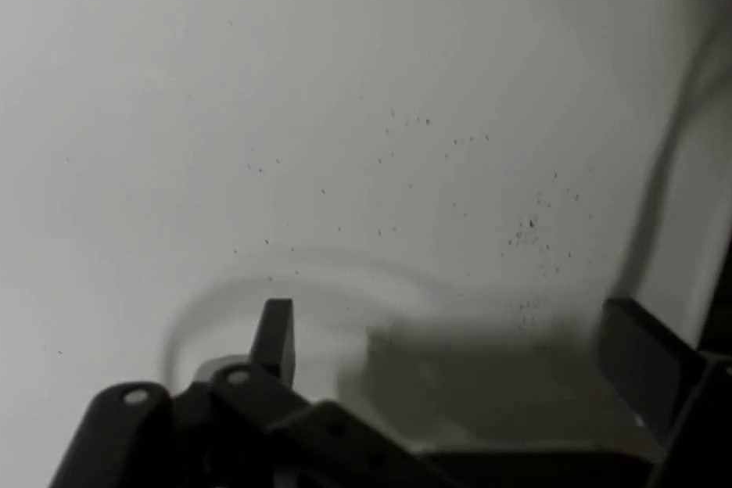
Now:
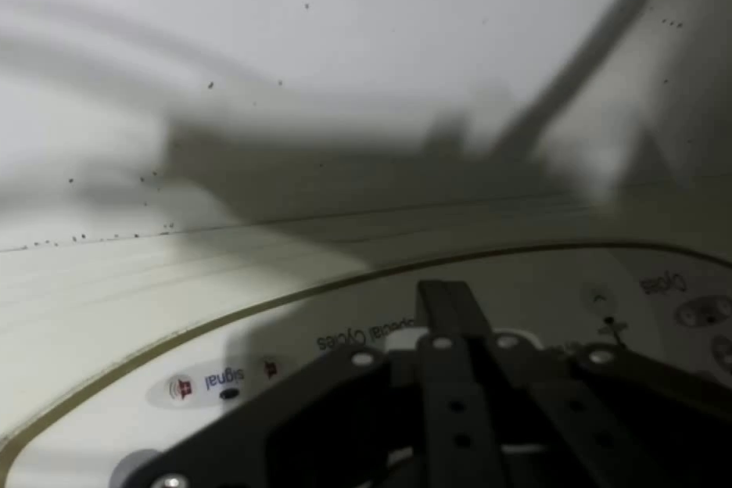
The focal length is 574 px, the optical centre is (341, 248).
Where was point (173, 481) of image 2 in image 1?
on the gripper
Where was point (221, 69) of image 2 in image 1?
hidden
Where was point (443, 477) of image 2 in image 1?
on the gripper
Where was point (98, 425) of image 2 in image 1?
out of view
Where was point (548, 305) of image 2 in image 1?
out of view
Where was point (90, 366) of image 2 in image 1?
out of view
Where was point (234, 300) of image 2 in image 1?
out of view
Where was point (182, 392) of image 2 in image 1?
out of view
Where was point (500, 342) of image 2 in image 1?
on the gripper
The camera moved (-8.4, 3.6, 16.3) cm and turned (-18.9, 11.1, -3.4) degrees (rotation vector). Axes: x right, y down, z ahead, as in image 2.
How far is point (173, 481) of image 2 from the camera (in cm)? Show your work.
In image 1: it moves with the camera, so can't triangulate
Depth by eye ≈ 8.6 cm
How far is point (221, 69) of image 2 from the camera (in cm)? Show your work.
In image 1: hidden, so can't triangulate
Depth by eye ≈ 17.4 cm
